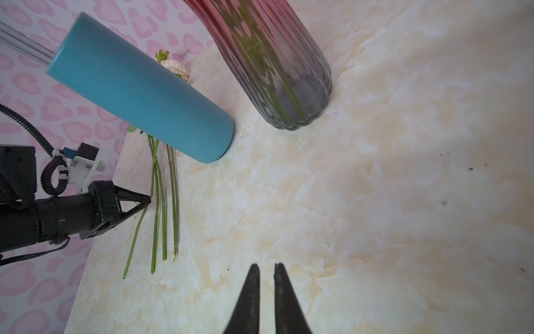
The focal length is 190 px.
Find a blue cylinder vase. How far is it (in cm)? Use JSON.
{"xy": [97, 64], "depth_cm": 18.9}
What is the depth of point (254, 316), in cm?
6.4
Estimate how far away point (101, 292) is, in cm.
42.9
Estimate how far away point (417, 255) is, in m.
0.155
